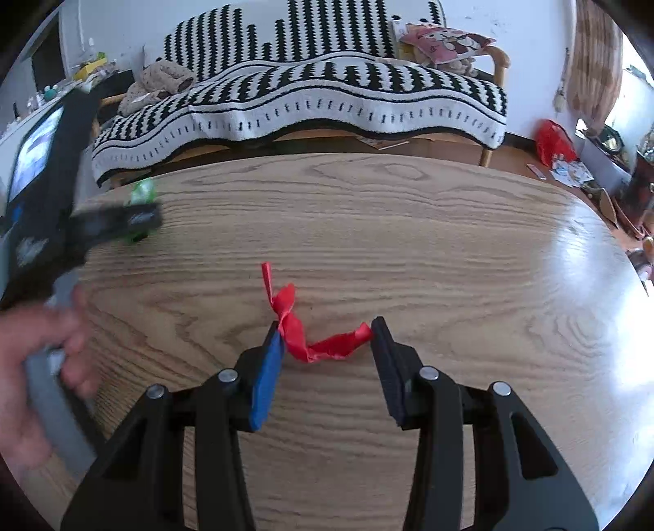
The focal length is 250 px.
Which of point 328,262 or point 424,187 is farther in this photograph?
point 424,187

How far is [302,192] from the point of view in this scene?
0.209 metres

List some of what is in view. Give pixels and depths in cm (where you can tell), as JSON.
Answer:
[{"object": "shell", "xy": [141, 191], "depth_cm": 20.2}, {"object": "red bag", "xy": [553, 141]}, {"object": "twisted red ribbon scrap", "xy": [294, 335], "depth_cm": 11.7}]

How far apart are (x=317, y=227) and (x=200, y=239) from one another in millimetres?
95

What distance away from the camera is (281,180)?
0.735 ft

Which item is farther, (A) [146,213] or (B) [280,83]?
(B) [280,83]

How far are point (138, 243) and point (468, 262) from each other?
0.280 m

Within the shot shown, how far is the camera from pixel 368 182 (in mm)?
214

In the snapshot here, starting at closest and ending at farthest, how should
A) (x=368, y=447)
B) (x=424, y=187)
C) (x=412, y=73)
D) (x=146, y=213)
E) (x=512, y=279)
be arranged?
(x=368, y=447), (x=146, y=213), (x=512, y=279), (x=424, y=187), (x=412, y=73)

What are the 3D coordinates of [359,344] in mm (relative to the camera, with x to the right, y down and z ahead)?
(15, 36, 114)

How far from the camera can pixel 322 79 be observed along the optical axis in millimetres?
556

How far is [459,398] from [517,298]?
0.115 m

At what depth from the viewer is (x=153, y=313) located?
0.141 meters

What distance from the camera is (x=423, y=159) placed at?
24.1cm

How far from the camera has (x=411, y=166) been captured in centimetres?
23.0

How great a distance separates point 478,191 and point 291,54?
3.628 ft

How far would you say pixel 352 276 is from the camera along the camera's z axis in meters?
0.152

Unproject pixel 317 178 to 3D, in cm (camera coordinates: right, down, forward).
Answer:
(-1.0, -8.3, 22.2)
